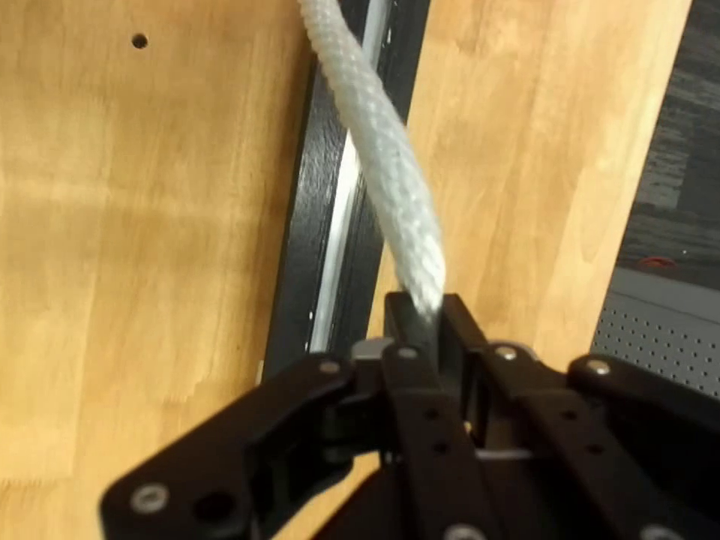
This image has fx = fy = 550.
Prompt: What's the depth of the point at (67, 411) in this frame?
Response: 0.370 metres

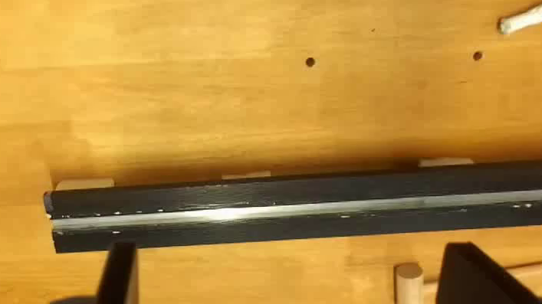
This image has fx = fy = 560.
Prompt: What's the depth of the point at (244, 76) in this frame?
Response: 0.567 metres

